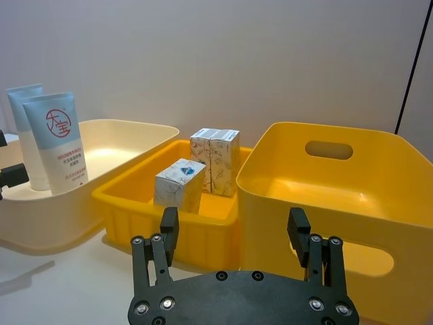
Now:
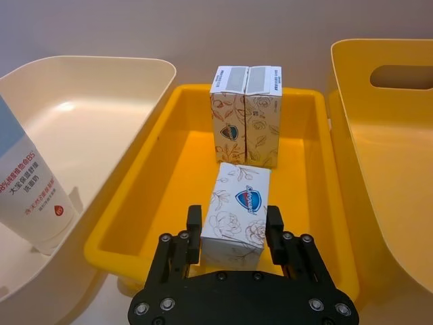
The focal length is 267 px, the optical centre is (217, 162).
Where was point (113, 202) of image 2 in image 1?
[115, 178]
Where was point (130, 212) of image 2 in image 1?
[123, 190]
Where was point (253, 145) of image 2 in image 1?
[215, 176]
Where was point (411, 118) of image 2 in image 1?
[338, 181]
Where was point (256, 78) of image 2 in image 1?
[220, 134]
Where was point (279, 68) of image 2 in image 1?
[237, 131]
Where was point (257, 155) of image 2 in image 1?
[218, 185]
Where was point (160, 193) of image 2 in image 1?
[147, 197]
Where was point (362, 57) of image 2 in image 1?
[297, 134]
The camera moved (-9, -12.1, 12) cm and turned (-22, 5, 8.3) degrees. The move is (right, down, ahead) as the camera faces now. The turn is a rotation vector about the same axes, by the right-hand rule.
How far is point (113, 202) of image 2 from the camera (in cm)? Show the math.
In image 1: (115, 178)
Lens distortion: small
With the camera's turn undone = (115, 178) rotated by (22, -5, -8.3) degrees = (78, 89)
Parallax in y = 89 − 202 = -113 px
Pixels from centre = 89 − 162 = -73 px
Depth = (focal length × move down − pixels from centre × move ahead) / parallax = (267 × (-12.1) − (-73) × 12) / (-113) = (-3230.7 − (-876)) / (-113) = -2354.7 / (-113) = 20.8 cm
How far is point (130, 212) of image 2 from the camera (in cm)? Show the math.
In image 1: (123, 190)
Lens distortion: small
With the camera's turn undone = (123, 190) rotated by (22, -5, -8.3) degrees = (91, 101)
Parallax in y = 101 − 212 = -111 px
Pixels from centre = 101 − 162 = -61 px
Depth = (focal length × move down − pixels from centre × move ahead) / parallax = (267 × (-12.1) − (-61) × 12) / (-111) = (-3230.7 − (-732)) / (-111) = -2498.7 / (-111) = 22.5 cm
